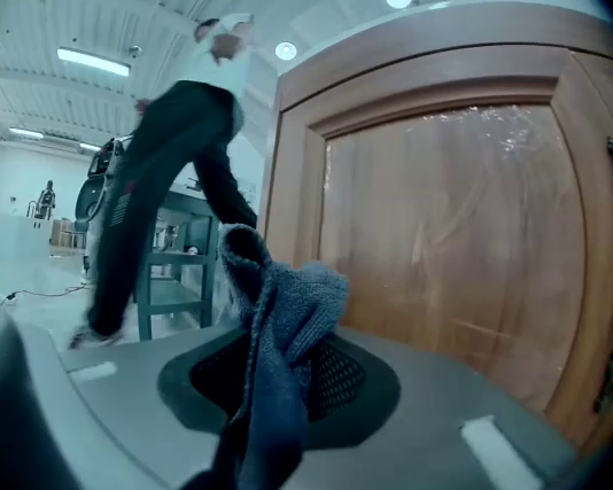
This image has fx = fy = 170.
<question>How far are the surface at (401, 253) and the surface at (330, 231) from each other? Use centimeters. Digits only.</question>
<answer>5.4</answer>
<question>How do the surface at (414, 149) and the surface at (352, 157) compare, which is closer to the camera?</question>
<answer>surface at (414, 149)</answer>
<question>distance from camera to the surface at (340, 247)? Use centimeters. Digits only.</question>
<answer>13.1</answer>
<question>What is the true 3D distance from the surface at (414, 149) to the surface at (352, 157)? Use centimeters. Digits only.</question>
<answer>4.6</answer>
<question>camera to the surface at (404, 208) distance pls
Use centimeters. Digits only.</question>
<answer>10.6</answer>
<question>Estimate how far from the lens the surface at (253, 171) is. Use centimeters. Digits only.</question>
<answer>430.9</answer>
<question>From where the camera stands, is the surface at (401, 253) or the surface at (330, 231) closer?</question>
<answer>surface at (401, 253)</answer>
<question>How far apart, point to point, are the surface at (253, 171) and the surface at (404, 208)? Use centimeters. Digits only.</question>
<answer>488.0</answer>
